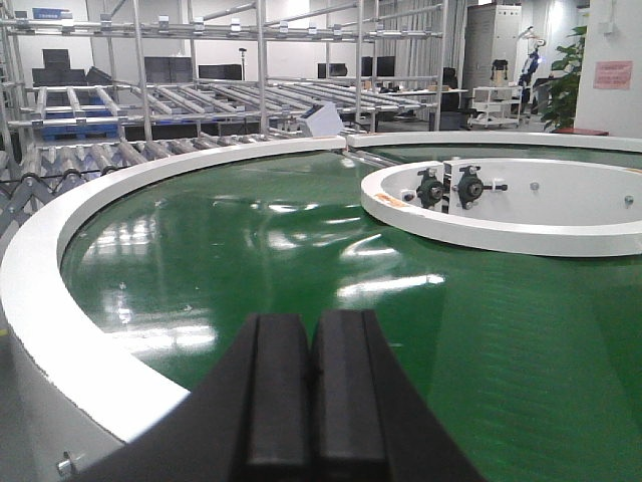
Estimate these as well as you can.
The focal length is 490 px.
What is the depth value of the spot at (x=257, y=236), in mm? 778 millimeters
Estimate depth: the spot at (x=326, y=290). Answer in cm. 59.0 centimeters
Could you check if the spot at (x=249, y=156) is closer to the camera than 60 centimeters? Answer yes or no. No
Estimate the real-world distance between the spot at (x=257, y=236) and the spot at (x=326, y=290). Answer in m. 0.223 meters
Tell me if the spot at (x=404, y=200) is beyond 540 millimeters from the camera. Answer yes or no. Yes
